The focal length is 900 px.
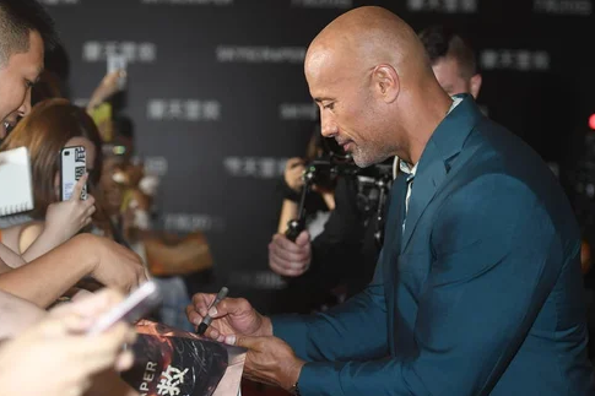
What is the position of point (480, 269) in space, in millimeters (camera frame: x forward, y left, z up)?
(1685, -340, -132)

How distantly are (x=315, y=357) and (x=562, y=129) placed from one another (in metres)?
4.31

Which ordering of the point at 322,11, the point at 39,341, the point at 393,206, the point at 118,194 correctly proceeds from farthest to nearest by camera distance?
the point at 322,11, the point at 118,194, the point at 393,206, the point at 39,341

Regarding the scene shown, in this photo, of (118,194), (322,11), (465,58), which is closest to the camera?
(465,58)

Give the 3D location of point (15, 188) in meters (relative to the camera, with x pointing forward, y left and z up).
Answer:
(2.38, 0.75, 0.03)

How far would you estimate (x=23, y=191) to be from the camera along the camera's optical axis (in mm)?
2374

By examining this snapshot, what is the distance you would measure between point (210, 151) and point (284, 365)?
14.0 ft

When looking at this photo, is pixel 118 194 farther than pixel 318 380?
Yes

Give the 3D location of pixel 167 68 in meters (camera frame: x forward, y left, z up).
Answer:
(6.02, 0.87, 0.87)

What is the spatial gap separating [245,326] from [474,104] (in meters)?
0.74

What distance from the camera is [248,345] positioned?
76.4 inches

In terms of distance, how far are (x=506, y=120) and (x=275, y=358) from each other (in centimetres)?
447

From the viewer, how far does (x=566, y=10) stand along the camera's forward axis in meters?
6.04

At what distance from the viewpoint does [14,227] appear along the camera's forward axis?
2909mm

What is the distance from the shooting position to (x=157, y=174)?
602 cm

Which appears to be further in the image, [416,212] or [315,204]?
[315,204]

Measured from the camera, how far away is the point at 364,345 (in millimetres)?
2188

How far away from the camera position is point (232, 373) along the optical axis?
1690 mm

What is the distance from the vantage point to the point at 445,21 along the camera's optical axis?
5946mm

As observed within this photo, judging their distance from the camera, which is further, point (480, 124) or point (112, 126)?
point (112, 126)

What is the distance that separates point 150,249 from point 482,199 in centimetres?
297

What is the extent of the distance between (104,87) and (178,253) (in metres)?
1.38

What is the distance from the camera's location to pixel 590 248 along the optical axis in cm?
436
